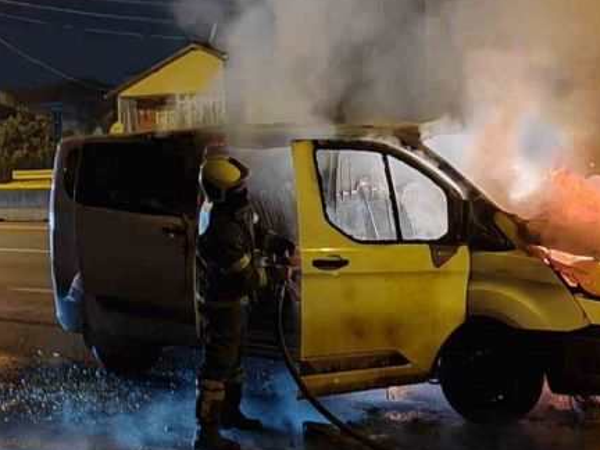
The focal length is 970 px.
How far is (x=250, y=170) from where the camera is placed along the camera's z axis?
6.44m

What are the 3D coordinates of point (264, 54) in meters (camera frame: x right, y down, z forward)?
(-0.29, -1.37, 7.86)

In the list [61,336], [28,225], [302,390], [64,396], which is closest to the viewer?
[302,390]

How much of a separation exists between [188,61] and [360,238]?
6.27m

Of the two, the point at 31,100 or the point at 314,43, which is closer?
the point at 314,43

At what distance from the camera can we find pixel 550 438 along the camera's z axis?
5706 millimetres

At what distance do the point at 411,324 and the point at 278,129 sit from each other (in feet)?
5.31

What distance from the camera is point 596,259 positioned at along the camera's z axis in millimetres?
5759

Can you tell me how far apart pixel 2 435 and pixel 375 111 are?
4021 millimetres

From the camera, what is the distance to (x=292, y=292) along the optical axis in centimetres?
579

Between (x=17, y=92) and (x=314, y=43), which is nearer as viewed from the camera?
(x=314, y=43)

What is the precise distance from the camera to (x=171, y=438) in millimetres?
5922

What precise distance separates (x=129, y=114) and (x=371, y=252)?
65.0 feet

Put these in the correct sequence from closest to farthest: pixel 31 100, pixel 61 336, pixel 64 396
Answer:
pixel 64 396 < pixel 61 336 < pixel 31 100

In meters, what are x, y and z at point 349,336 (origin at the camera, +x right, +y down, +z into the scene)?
(0.29, 0.66, 5.77)

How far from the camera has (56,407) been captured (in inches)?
264

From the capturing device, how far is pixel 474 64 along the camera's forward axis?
7.47 m

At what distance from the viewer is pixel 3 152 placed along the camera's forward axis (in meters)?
35.7

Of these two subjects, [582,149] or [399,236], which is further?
[582,149]

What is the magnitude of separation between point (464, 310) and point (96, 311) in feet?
8.84

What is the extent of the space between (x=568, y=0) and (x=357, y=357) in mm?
3215

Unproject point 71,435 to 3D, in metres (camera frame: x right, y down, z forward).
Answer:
(-1.44, 1.33, 6.03)

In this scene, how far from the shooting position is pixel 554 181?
655 centimetres
